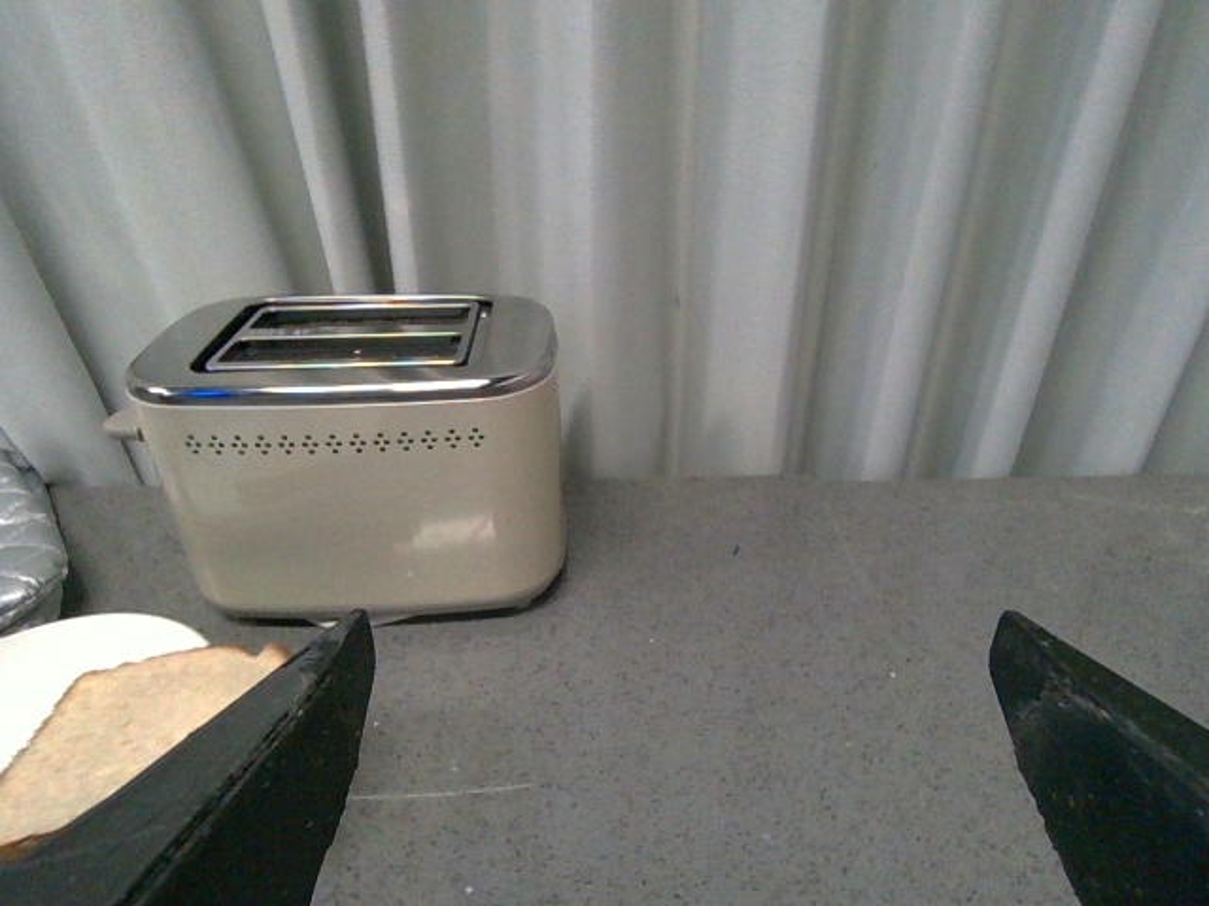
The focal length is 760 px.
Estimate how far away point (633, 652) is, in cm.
48.5
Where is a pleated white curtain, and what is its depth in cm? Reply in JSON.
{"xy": [813, 227], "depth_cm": 56.7}
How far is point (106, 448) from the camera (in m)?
0.647
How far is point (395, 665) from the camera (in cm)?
47.6
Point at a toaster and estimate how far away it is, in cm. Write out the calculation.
Pixel: (350, 463)
Endpoints: (155, 464), (559, 452)
Size in the image = sqrt((559 - 155)**2 + (464 - 452)**2) = 404 px
Physical size ~ 23.8 cm
Depth = focal length * physical size / size in the image = 760 * 23.8 / 404 = 44.8 cm
